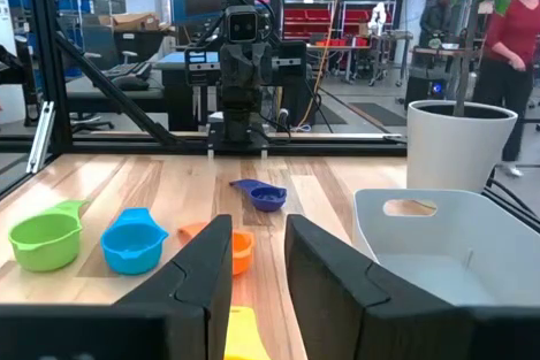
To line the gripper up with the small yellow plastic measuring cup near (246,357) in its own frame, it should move 3 mm right and 145 mm down.
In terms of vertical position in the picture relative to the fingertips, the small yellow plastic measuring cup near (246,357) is further down.
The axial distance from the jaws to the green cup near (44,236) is 272 mm.
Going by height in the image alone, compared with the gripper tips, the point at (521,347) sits lower.
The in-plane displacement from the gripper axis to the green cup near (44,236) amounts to 215 mm left and 163 mm down.
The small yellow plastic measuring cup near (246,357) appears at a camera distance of 245 mm.
